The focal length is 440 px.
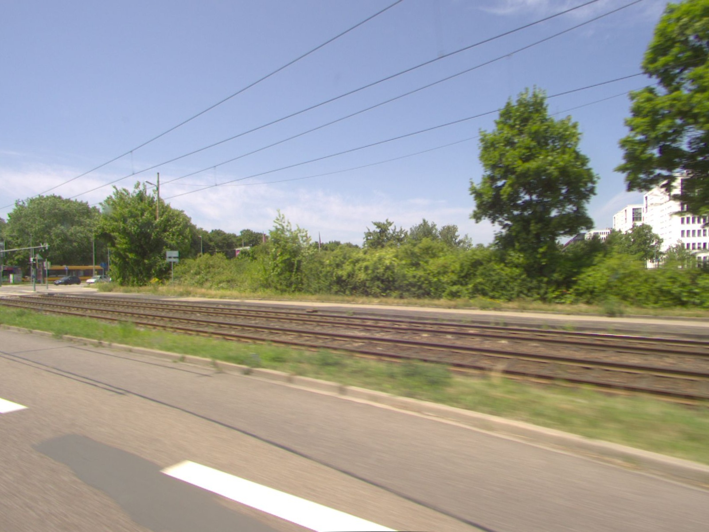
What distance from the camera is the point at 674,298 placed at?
1562 cm

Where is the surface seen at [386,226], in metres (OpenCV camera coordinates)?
(3.67, -4.34, 49.77)

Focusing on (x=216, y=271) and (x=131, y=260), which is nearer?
(x=216, y=271)

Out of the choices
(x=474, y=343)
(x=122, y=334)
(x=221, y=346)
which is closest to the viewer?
(x=221, y=346)

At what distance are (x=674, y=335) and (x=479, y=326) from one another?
4.72 metres

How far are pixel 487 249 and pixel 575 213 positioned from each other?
4.18 m

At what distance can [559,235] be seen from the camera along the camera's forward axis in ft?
60.0

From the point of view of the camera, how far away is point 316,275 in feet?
94.7

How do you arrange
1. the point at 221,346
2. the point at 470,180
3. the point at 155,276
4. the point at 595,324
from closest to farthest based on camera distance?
the point at 221,346, the point at 595,324, the point at 470,180, the point at 155,276

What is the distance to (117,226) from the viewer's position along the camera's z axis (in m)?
44.9

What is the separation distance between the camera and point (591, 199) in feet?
63.1

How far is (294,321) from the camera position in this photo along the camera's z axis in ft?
50.5

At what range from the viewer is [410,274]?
23376mm

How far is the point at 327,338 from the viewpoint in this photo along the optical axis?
1151 centimetres

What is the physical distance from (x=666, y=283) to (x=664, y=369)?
10895mm

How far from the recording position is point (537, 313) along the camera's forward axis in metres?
17.7

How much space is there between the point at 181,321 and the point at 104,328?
402 centimetres

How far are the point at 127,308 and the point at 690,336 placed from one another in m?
23.4

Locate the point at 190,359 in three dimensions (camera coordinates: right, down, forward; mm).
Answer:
(-3011, 1668, 8157)

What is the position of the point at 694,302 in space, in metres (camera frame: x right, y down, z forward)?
(12.45, 1.28, 15.31)

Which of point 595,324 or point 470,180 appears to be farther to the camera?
point 470,180

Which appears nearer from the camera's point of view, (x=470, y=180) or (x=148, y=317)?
(x=148, y=317)

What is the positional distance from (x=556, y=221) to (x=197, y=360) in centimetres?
1558
